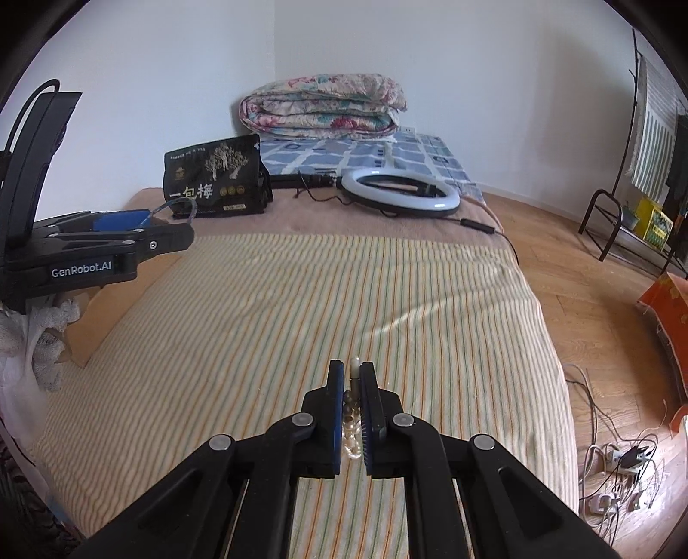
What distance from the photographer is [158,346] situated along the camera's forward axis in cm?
24.7

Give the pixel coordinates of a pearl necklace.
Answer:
(351,424)

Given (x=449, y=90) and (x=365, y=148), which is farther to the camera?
(x=449, y=90)

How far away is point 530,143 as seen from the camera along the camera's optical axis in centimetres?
115.0

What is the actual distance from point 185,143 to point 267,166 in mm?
412

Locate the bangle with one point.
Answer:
[164,210]

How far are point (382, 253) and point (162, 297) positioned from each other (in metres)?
0.32

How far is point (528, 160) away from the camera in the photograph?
1235mm

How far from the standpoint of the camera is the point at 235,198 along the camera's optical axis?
0.44 meters

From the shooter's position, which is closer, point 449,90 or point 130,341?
point 130,341

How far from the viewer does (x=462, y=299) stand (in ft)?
0.99

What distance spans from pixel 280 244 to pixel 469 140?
4.988 ft

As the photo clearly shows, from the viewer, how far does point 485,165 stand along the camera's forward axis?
1.36 metres

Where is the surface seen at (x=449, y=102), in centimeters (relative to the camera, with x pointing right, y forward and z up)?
(59.9, 114.2, 114.1)

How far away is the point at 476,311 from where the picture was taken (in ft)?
0.95

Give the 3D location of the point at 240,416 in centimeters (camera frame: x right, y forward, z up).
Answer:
(-9.4, 20.4, -10.4)

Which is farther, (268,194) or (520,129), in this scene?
(520,129)

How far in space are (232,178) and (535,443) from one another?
1.946 ft

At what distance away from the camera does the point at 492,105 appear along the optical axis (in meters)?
1.07
